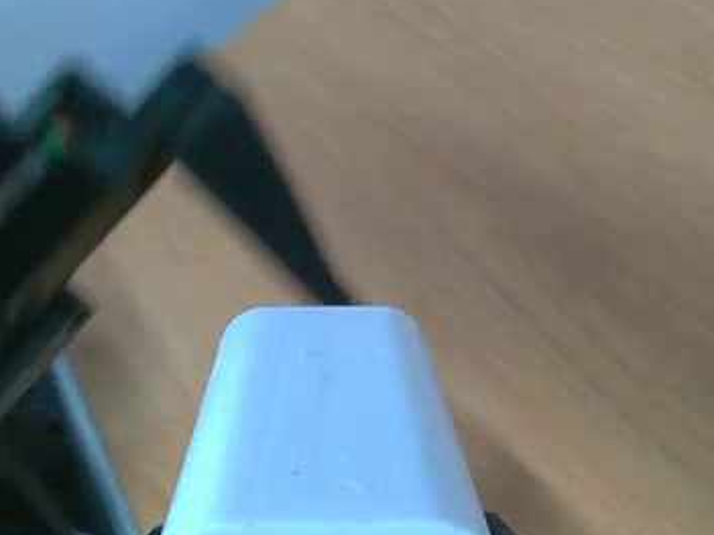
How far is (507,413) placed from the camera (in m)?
0.35

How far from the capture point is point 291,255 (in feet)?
0.58

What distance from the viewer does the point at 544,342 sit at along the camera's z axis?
363 mm

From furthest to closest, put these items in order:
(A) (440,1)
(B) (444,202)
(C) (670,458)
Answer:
(A) (440,1), (B) (444,202), (C) (670,458)

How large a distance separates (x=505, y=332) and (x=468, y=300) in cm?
2.8

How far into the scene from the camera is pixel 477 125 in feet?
1.49

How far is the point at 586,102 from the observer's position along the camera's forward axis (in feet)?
1.41

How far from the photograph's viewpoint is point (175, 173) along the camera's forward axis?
55.2cm

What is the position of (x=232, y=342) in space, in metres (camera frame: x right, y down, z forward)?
(-0.016, 0.010, 0.101)

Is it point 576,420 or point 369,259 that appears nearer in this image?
point 576,420

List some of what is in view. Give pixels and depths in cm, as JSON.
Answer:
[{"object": "plug", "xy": [324, 497], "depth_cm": 6.8}]

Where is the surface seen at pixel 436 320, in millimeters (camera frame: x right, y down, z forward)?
(38, 26, 394)

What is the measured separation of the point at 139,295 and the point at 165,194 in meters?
0.08

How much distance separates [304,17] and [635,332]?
35.7cm

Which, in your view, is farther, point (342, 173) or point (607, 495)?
point (342, 173)

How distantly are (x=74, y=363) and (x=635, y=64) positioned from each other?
0.37 metres

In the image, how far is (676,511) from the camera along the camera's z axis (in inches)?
11.87

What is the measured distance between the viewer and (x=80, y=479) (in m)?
0.42
